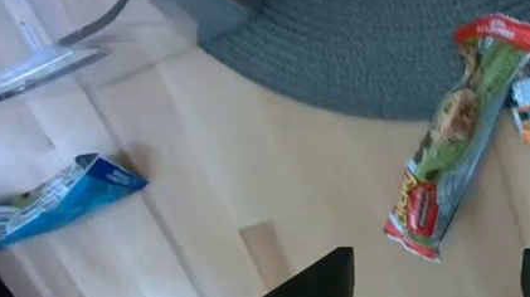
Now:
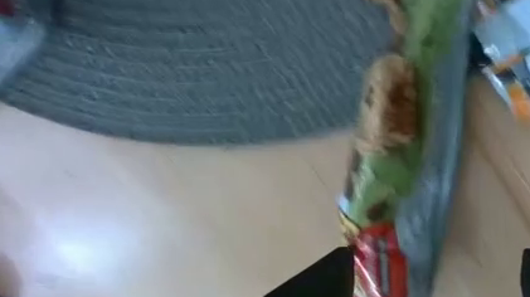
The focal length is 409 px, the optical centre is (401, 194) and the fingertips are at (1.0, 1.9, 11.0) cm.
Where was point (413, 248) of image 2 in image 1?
[443, 203]
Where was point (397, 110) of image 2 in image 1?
[462, 120]
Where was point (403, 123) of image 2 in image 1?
[463, 128]
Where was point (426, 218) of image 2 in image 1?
[454, 188]
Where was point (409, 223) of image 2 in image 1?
[445, 188]
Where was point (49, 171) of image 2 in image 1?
[212, 100]
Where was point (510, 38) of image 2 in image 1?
out of view
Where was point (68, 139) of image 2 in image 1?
[234, 82]
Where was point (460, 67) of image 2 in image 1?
[499, 104]
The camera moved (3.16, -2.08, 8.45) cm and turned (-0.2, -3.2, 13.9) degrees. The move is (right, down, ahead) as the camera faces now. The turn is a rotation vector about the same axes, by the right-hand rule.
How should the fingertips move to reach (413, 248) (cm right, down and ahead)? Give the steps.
Match in image 1: (443, 203)
Lens distortion: small
Corrected for the turn = (443, 203) rotated by (0.2, 3.2, -13.9) degrees = (467, 188)
Disparity in y = 188 − 248 = -60 px
Pixels from centre = 188 − 194 = -6 px
Depth = (focal length × move down − pixels from centre × move ahead) / disparity = (409 × (-2.08) − (-6) × 8.45) / (-60) = (-850.72 − (-50.7)) / (-60) = -800.02 / (-60) = 13.3 cm
Right of the camera = (x − centre x) × depth / focal length = (413 − 401) × 13.3 / 409 = 0.4 cm
Down from the camera = (y − centre y) × depth / focal length = (248 − 194) × 13.3 / 409 = 1.8 cm
From the fingertips = (right, down, depth) − fingertips = (0.4, 1.8, 13.3) − (1.0, 1.9, 11.0) = (-0.6, -0.1, 2.3) cm
Would closing now pinch that exact spot? no
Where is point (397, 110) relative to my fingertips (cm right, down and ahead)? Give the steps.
Match in image 1: (462, 120)
Lens distortion: small
Corrected for the turn = (462, 120) rotated by (0.2, 3.2, -13.9) degrees = (465, 103)
Disparity in x = 465 − 397 = 68 px
Pixels from centre = 465 − 401 = 64 px
Depth = (focal length × move right − pixels from centre × move ahead) / disparity = (409 × 3.16 − 64 × 8.45) / 68 = (1292.44 − 540.8) / 68 = 751.64 / 68 = 11.1 cm
Right of the camera = (x − centre x) × depth / focal length = (397 − 401) × 11.1 / 409 = -0.1 cm
Down from the camera = (y − centre y) × depth / focal length = (110 − 194) × 11.1 / 409 = -2.3 cm
From the fingertips = (right, down, depth) − fingertips = (-0.1, -2.3, 11.1) − (1.0, 1.9, 11.0) = (-1.1, -4.2, 0.1) cm
Would closing now pinch that exact spot? no
